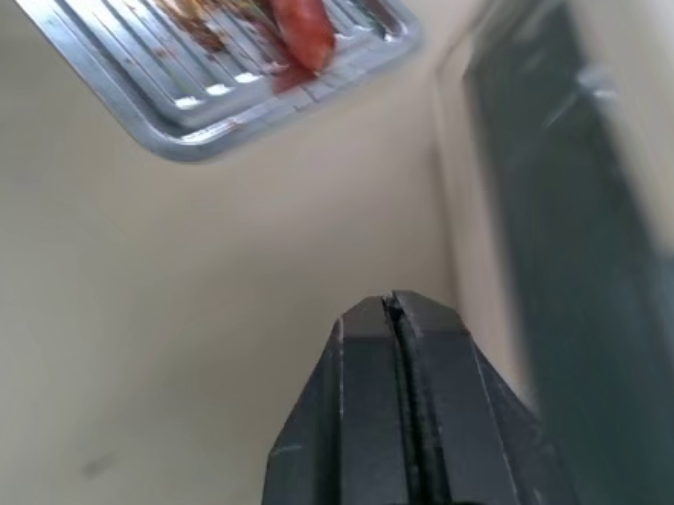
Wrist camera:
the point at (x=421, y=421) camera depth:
65 mm
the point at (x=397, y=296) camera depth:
91 mm
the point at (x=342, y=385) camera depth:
68 mm
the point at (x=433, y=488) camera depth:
59 mm
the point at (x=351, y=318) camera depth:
84 mm
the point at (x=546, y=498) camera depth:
58 mm
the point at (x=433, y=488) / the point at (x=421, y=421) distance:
8 mm
